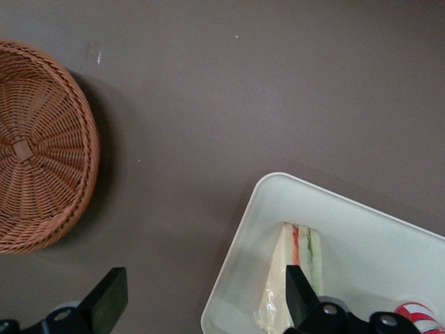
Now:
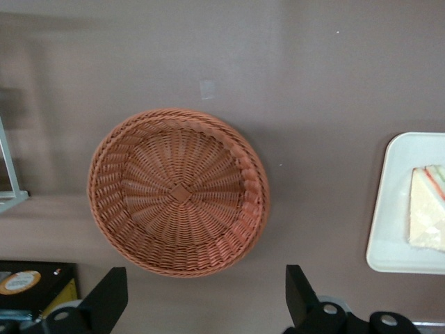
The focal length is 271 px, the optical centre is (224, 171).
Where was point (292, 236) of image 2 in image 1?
[128, 252]
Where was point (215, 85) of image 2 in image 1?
[99, 48]
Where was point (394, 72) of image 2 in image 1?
[288, 98]
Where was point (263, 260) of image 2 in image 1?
[88, 269]
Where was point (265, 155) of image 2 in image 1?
[126, 143]
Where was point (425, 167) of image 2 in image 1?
[298, 225]
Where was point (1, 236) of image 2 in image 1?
out of view
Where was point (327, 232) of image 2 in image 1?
[168, 264]
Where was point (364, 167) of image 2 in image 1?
[229, 199]
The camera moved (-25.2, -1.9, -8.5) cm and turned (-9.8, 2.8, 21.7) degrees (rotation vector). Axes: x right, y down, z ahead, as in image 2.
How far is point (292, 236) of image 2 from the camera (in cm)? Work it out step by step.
Same point in image 1: (128, 252)
Lens distortion: small
Without the rotation = (128, 252) rotated by (9.8, -2.8, -21.7) degrees = (145, 236)
Disparity in x = 145 − 292 = -147 px
Pixels from centre = 145 − 224 = -79 px
Depth = (focal length × move right − pixels from centre × move ahead) ÷ disparity = (271 × (-25.2) − (-79) × (-8.5)) ÷ (-147) = (-6829.2 − 671.5) ÷ (-147) = -7500.7 ÷ (-147) = 51.0 cm
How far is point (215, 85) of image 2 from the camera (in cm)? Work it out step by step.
Same point in image 1: (99, 48)
Lens distortion: small
Without the rotation = (99, 48) rotated by (9.8, -2.8, -21.7) degrees = (21, 50)
Disparity in x = 21 − 215 = -194 px
Pixels from centre = 21 − 224 = -203 px
Depth = (focal length × move right − pixels from centre × move ahead) ÷ disparity = (271 × (-25.2) − (-203) × (-8.5)) ÷ (-194) = (-6829.2 − 1725.5) ÷ (-194) = -8554.7 ÷ (-194) = 44.1 cm
